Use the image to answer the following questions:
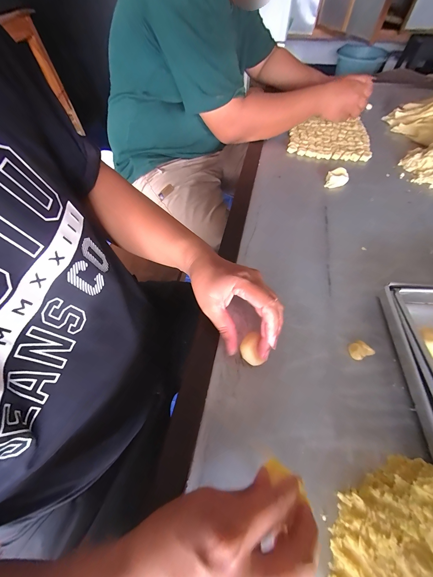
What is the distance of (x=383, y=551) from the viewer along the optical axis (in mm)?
193

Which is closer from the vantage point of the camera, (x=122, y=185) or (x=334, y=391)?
(x=334, y=391)

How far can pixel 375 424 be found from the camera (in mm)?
275

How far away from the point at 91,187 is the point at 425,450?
52.2 cm

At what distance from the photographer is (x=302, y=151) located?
0.59 metres

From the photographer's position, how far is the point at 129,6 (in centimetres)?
49.5

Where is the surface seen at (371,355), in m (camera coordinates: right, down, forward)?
(0.205, 0.089, 0.311)

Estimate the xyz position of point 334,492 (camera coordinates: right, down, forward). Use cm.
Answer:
(12.2, 21.1, 24.3)

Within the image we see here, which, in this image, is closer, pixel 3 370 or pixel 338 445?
pixel 3 370

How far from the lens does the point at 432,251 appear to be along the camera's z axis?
0.41 metres

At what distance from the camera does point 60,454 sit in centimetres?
24.7

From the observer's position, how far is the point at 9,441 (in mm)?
183

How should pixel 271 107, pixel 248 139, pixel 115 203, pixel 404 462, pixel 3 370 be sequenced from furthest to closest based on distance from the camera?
pixel 248 139
pixel 271 107
pixel 115 203
pixel 404 462
pixel 3 370

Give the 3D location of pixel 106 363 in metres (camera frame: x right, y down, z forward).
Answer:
(-0.124, 0.084, 0.264)

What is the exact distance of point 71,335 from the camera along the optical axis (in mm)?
234

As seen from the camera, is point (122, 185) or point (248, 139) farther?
point (248, 139)

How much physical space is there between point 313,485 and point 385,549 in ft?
0.21

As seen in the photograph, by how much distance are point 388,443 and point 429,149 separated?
0.63 metres

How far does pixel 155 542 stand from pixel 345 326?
0.31 metres

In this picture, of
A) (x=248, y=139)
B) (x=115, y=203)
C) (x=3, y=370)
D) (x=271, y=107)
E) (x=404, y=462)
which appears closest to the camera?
(x=3, y=370)

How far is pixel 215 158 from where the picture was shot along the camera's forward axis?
0.78 meters

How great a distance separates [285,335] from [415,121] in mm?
742

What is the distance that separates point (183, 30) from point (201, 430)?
700 millimetres
